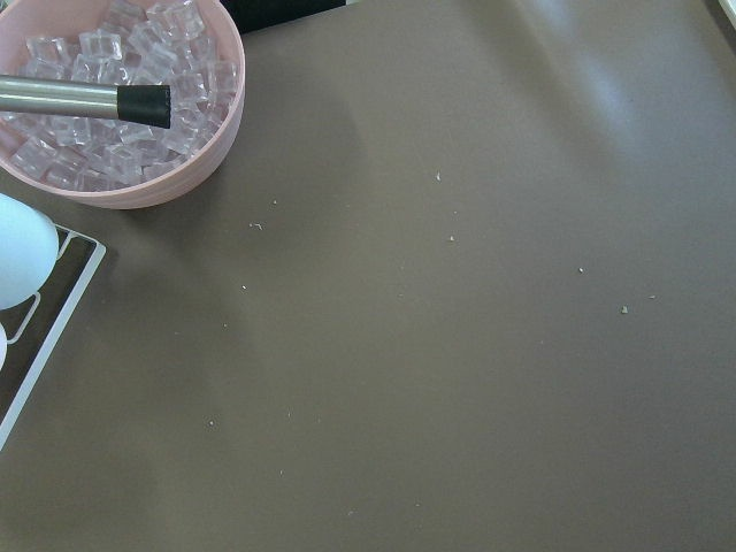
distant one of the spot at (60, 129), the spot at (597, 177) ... the spot at (597, 177)
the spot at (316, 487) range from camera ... 40.2 centimetres
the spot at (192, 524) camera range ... 39.2 centimetres
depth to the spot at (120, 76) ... 41.8 centimetres
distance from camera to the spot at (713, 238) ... 47.0 centimetres
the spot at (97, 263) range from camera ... 43.8 centimetres
